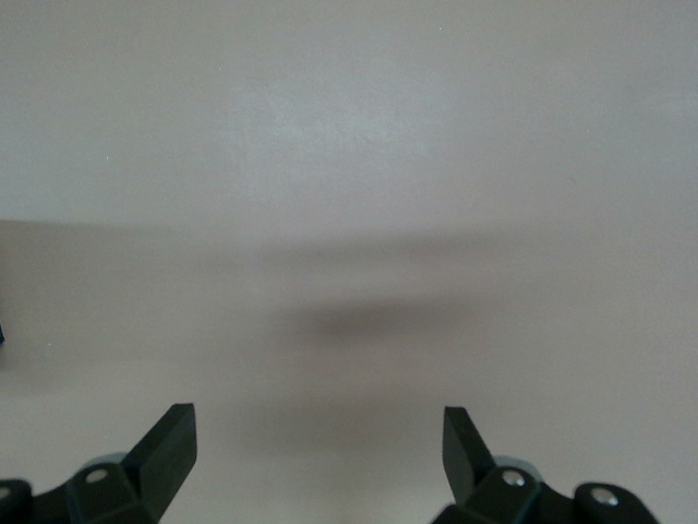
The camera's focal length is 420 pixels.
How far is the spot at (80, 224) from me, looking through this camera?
roughly 493 millimetres

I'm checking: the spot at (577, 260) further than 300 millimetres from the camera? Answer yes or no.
yes

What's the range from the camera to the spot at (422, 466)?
roughly 550 millimetres

